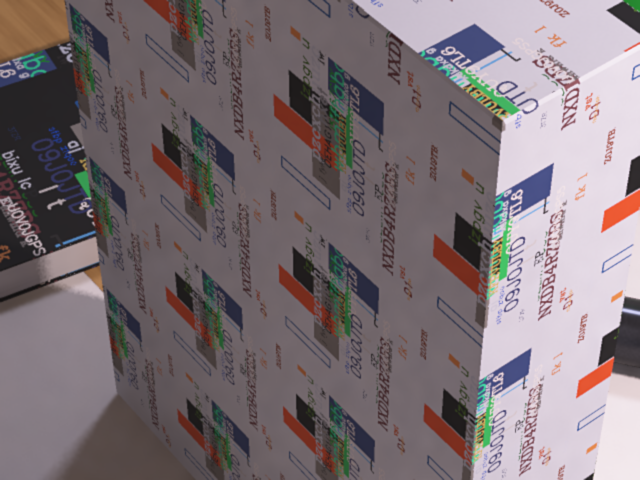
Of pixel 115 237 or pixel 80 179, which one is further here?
pixel 80 179

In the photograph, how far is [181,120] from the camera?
55.0 centimetres

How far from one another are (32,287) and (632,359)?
0.247 metres

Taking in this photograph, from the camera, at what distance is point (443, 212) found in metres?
0.447

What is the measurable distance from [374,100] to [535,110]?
5.1cm

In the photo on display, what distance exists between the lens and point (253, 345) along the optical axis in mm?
585

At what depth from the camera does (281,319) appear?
1.830ft

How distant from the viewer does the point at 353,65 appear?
17.72 inches

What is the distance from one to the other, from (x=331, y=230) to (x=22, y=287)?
28.8 centimetres

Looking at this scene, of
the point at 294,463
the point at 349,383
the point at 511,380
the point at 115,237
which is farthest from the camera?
the point at 115,237

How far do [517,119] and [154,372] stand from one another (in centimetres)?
29.5

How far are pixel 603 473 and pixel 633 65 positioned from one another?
298 millimetres

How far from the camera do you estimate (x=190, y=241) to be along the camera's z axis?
58.9cm

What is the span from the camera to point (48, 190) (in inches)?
30.57

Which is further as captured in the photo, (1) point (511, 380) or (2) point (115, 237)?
(2) point (115, 237)

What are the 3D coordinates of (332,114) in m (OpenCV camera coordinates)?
(0.003, -0.032, 0.471)

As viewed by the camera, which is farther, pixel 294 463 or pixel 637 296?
pixel 637 296

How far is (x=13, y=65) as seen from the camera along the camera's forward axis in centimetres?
83.3

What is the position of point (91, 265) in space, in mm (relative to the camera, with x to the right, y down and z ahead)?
(-96, 11, 770)

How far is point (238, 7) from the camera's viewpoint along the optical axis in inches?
19.14

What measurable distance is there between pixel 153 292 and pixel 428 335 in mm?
177

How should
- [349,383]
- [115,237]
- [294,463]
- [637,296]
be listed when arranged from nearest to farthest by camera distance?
[349,383] → [294,463] → [115,237] → [637,296]

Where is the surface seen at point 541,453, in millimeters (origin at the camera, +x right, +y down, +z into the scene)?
(63, 61, 522)
